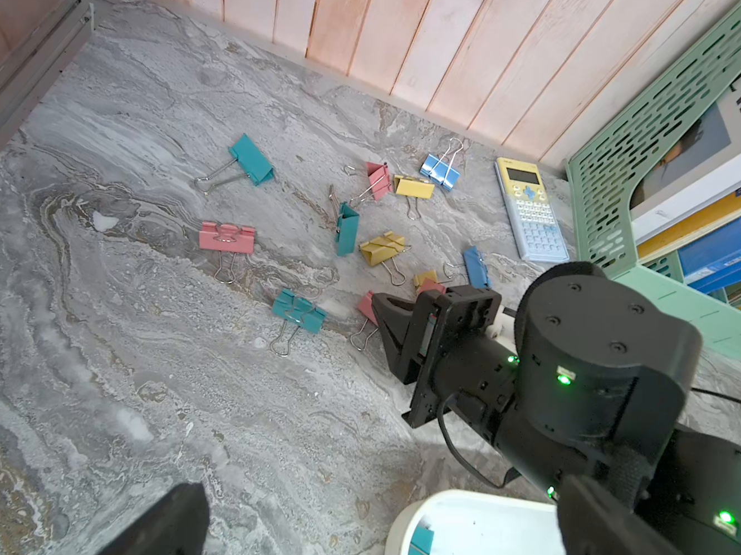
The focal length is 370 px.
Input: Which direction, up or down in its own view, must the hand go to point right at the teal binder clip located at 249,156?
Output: up
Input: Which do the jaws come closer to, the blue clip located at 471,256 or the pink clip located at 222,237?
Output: the pink clip
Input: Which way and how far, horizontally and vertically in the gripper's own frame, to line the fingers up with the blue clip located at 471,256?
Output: 0.112 meters right; 0.097 meters down
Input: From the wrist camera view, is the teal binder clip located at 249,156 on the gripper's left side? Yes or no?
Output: yes
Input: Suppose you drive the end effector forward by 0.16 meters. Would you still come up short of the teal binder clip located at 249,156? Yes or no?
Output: yes
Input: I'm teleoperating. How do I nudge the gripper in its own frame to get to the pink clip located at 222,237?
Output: 0.153 meters left; 0.039 meters down; 0.275 meters forward
